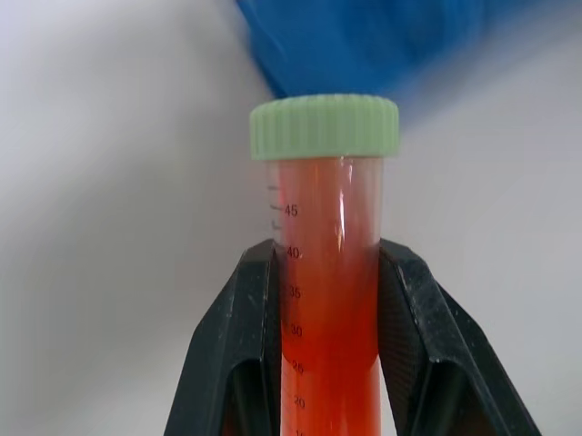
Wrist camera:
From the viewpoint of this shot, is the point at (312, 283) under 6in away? Yep.
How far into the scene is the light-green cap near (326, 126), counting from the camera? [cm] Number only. 7.3
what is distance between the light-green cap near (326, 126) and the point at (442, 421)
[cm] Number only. 5.8
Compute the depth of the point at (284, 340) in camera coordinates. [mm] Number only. 87
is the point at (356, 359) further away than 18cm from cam Nope.
